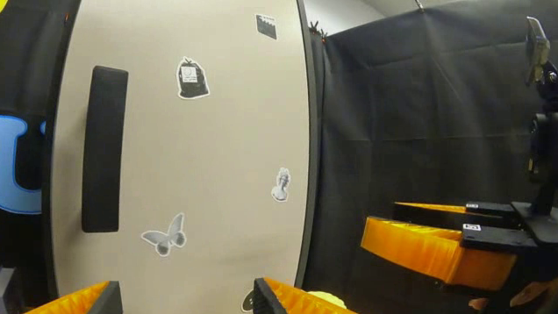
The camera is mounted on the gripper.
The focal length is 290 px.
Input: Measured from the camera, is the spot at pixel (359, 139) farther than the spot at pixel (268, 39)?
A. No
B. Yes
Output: B. Yes
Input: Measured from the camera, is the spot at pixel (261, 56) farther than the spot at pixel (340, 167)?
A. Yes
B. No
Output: B. No
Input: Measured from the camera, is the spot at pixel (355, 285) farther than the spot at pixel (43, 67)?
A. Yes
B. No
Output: A. Yes
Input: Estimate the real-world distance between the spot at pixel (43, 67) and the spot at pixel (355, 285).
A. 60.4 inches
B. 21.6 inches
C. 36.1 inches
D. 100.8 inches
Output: A. 60.4 inches
